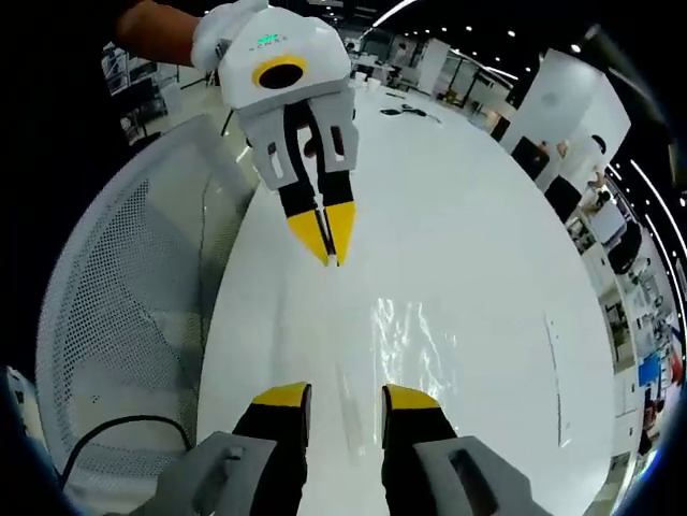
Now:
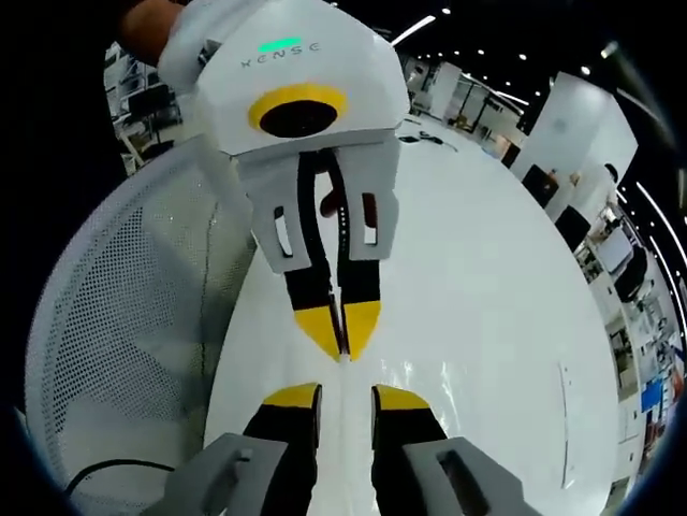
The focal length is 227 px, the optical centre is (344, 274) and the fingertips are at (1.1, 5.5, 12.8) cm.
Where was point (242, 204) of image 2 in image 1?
[232, 174]
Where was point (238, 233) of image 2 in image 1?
[228, 203]
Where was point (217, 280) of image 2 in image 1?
[210, 247]
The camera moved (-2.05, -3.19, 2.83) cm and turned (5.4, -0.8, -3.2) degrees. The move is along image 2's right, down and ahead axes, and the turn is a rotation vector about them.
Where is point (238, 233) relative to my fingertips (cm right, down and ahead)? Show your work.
Same point in image 1: (228, 203)
Lens distortion: too large to triangulate
Estimated depth ≈ 27.4 cm
Right of the camera ≈ -14.1 cm
Down from the camera ≈ -5.4 cm
From the fingertips = (right, down, depth) − fingertips = (-14.1, -5.4, 27.4) − (1.1, 5.5, 12.8) = (-15.2, -10.9, 14.6) cm
Between the fingers? no
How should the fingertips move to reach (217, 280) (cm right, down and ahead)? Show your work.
Same point in image 1: (210, 247)
Lens distortion: too large to triangulate
Estimated depth ≈ 23.5 cm
Right of the camera ≈ -14.9 cm
Down from the camera ≈ 0.6 cm
From the fingertips = (right, down, depth) − fingertips = (-14.9, 0.6, 23.5) − (1.1, 5.5, 12.8) = (-16.0, -4.9, 10.7) cm
Between the fingers? no
